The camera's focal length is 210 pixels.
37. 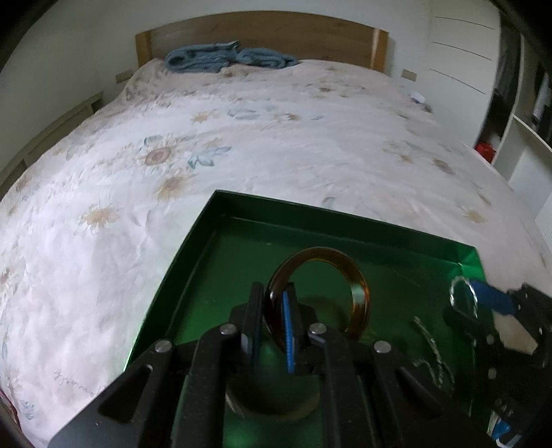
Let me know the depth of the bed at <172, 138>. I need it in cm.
Around 35.3 centimetres
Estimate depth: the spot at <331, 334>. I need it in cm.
Around 7.5 centimetres
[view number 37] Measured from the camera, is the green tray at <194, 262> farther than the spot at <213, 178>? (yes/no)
No
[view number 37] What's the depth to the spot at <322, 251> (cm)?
Around 12.9 centimetres
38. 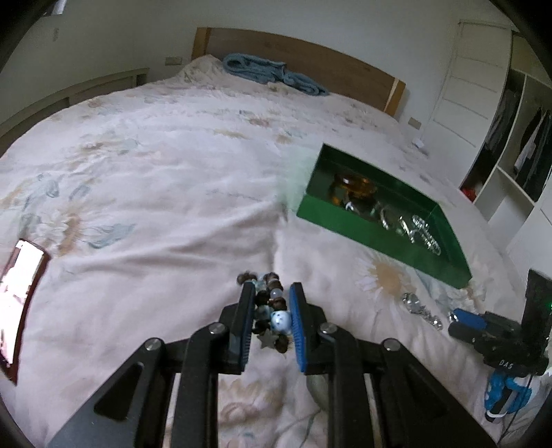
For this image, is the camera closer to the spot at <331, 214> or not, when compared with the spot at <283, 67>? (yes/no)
Yes
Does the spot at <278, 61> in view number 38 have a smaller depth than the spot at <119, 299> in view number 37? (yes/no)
No
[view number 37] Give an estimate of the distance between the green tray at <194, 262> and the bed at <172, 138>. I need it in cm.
Around 30.9 centimetres
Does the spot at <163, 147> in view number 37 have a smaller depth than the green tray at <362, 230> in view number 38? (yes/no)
No
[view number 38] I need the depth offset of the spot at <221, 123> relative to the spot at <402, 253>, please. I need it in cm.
Around 20.0 centimetres
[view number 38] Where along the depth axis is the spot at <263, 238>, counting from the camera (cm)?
Around 20.8 centimetres
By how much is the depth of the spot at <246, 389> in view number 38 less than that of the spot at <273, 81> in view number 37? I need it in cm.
65.0 centimetres
